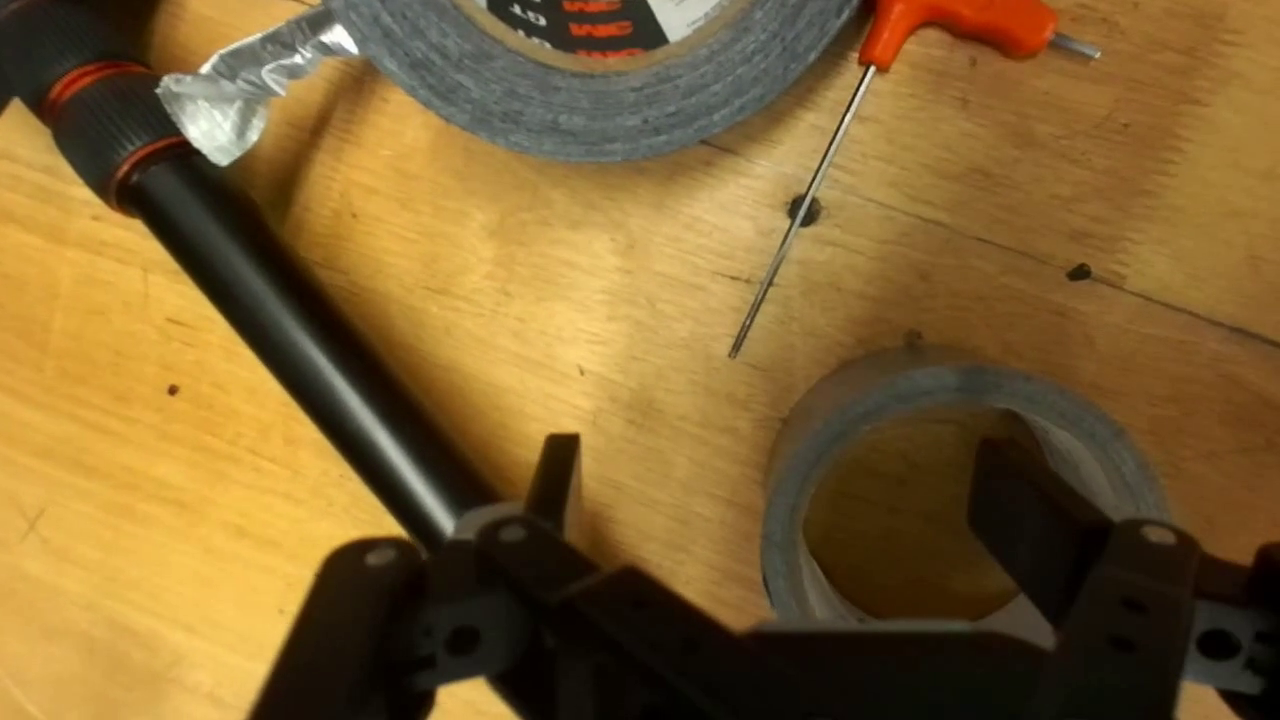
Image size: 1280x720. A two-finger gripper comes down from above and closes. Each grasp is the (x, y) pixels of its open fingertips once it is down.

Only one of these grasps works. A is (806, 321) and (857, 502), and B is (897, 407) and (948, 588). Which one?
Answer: A

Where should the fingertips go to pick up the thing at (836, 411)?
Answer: [[853, 324], [900, 438]]

